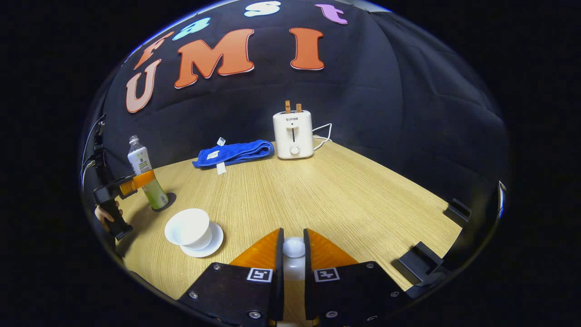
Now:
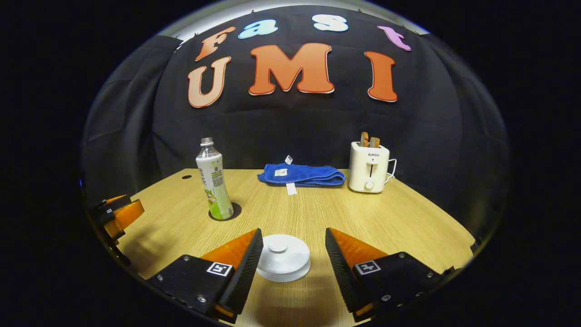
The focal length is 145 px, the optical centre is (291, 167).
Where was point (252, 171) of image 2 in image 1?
[190, 160]
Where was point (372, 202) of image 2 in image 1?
[301, 167]
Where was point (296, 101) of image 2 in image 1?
[219, 85]
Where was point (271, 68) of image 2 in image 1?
[194, 60]
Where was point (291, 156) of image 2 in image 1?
[223, 138]
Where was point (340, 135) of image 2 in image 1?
[267, 109]
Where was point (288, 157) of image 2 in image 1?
[221, 139]
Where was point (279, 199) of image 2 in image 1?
[209, 180]
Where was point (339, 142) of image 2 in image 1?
[268, 116]
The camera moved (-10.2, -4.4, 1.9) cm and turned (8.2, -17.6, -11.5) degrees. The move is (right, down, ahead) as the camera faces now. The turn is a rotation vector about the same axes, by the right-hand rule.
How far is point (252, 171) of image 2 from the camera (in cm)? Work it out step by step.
Same point in image 1: (190, 160)
Lens distortion: too large to triangulate
Depth by eye ≈ 75.8 cm
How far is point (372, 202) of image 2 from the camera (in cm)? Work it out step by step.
Same point in image 1: (301, 167)
Lens distortion: too large to triangulate
Depth by eye ≈ 40.0 cm
